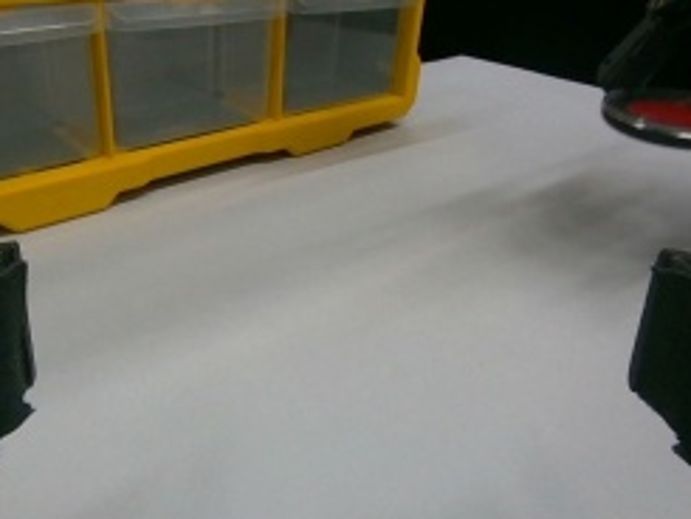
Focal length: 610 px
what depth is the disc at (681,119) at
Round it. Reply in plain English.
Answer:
The disc at (681,119) is at a depth of 28 centimeters.
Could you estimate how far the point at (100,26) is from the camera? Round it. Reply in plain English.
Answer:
From the lens, the point at (100,26) is about 29 centimeters away.
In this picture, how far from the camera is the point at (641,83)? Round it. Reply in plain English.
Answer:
The point at (641,83) lies at roughly 31 centimeters from the camera.
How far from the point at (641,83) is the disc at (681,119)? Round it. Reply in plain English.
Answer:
The disc at (681,119) and the point at (641,83) are 4 centimeters apart.
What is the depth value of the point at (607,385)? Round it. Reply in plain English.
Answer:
The camera's distance to the point at (607,385) comes out to 24 centimeters.
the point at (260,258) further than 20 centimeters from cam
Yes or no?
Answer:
yes
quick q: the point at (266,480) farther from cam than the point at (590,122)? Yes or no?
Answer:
no
